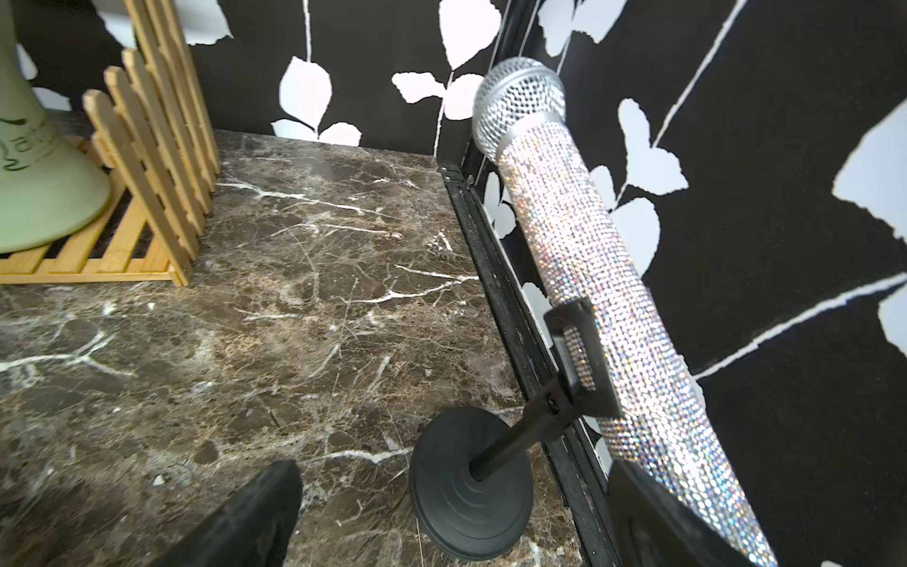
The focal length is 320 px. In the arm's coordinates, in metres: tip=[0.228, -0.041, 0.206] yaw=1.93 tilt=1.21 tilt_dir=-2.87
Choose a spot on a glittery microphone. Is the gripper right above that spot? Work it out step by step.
Glittery microphone: pixel (588, 275)
Where the gripper would land: (389, 548)
Offset right in the image ≈ 0.055 m
Offset up in the image ≈ 0.070 m
Image right, in the arm's axes = (cos(yaw), sin(yaw)) = (cos(1.93), sin(1.93)) = (-0.352, 0.936)
Image up, in the arm's axes = (-sin(yaw), cos(yaw)) = (-0.936, -0.352)
Move = offset right × image right + offset up × image up = 0.055 × (-0.352, 0.936) + 0.070 × (-0.936, -0.352) = (-0.085, 0.027) m
Goal = tip + move = (0.228, -0.041) + (-0.085, 0.027) = (0.143, -0.014) m
Length of the move = √((-0.085)² + 0.027²) = 0.089 m
Lined up (within 0.02 m)? 0.089 ≥ 0.02, so no
